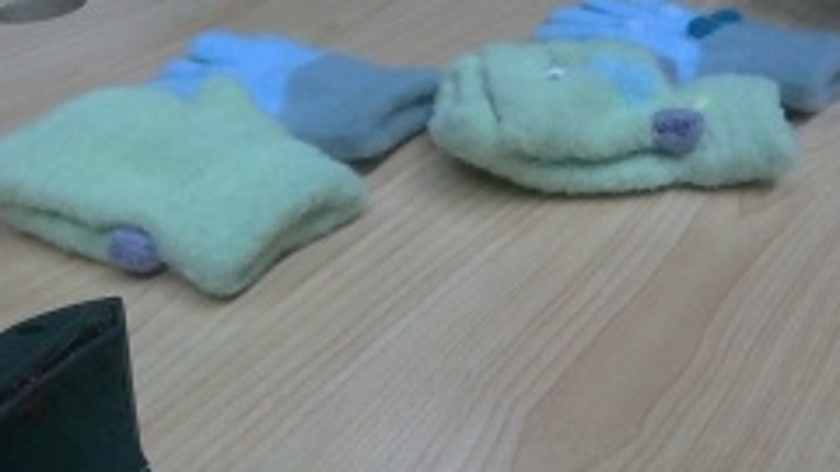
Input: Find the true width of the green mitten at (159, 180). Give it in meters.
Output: 0.103 m
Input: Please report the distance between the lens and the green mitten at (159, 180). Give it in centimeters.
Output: 22.3 cm
